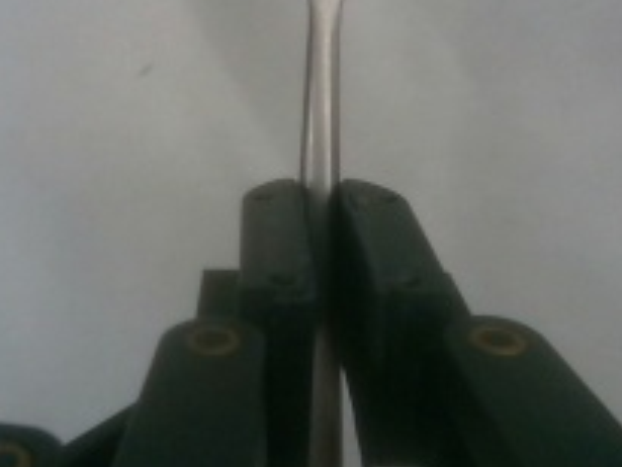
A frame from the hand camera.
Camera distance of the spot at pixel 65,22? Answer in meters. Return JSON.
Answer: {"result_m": 0.159}
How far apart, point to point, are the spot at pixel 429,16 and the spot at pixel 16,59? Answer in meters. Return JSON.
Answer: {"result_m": 0.103}
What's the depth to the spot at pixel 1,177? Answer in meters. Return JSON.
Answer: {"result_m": 0.158}
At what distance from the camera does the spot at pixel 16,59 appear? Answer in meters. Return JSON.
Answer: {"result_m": 0.159}
